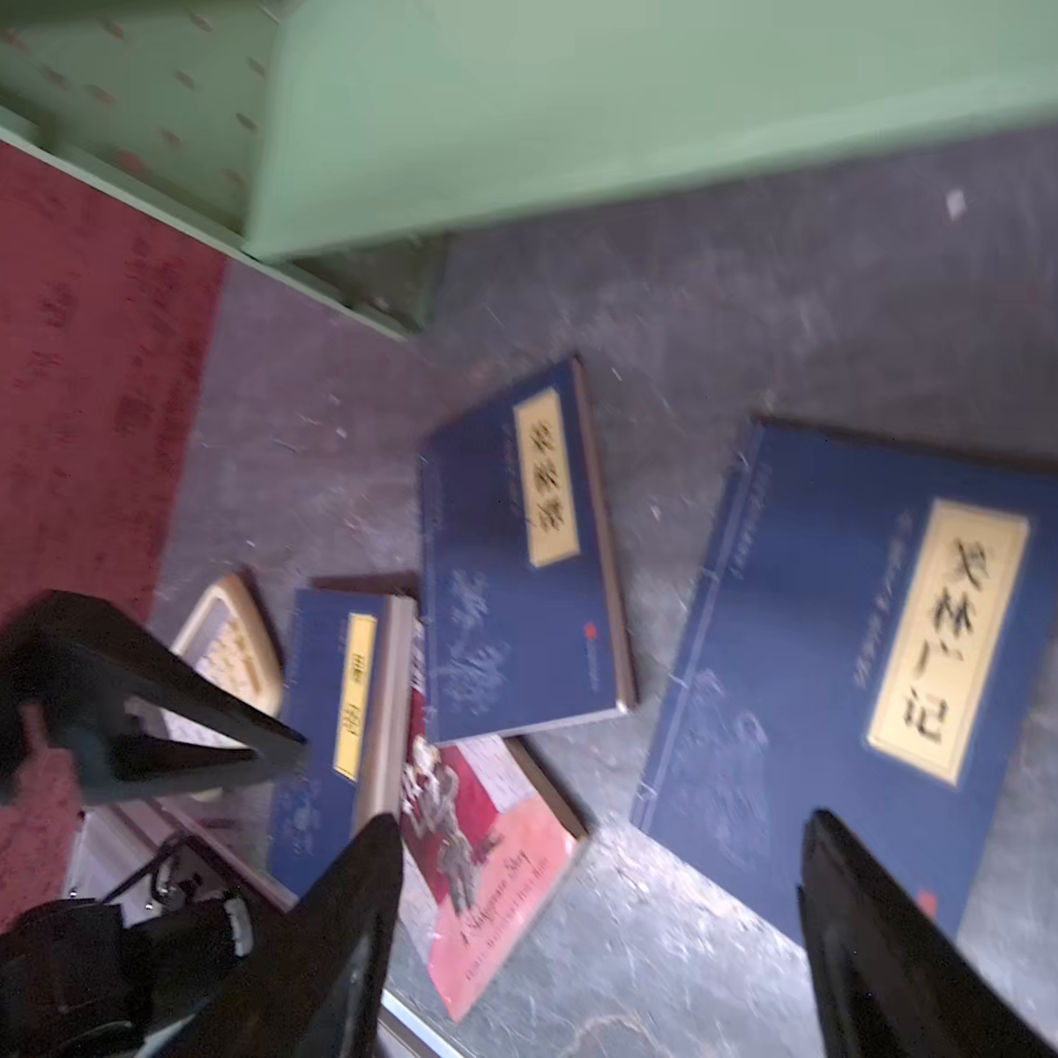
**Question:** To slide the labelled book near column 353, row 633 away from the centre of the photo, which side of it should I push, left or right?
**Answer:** right

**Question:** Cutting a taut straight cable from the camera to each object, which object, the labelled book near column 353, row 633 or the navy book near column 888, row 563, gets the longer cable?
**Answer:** the labelled book

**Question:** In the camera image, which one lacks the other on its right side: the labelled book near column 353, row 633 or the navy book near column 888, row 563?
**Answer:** the navy book

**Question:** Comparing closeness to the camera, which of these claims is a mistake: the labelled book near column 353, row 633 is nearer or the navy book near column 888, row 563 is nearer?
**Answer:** the labelled book is nearer

